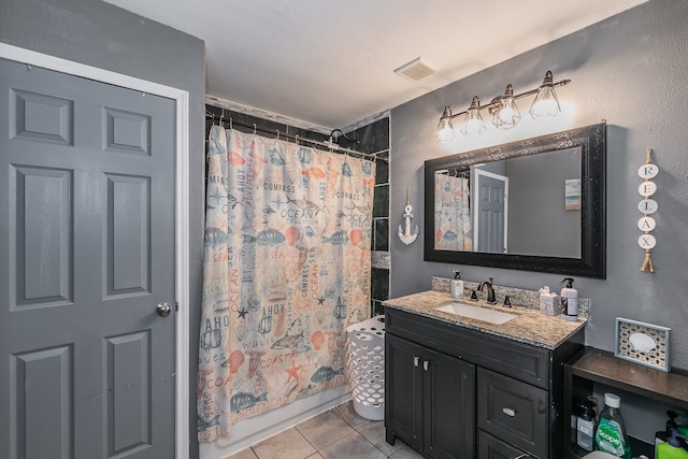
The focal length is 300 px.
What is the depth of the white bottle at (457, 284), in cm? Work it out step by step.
Edge pixels: (458, 270), (457, 298)
Actual size ~ 18.6 cm
Size in pixels = sqrt((458 - 457)**2 + (298 - 270)**2) = 28 px
Depth = focal length * actual size / size in pixels = 300 * 18.6 / 28 = 199.3 cm
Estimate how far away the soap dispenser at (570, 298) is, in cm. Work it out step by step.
Edge pixels: (569, 277), (569, 320)
Actual size ~ 21.4 cm
Size in pixels = 320 - 277 = 43 px
Depth = focal length * actual size / size in pixels = 300 * 21.4 / 43 = 149.3 cm
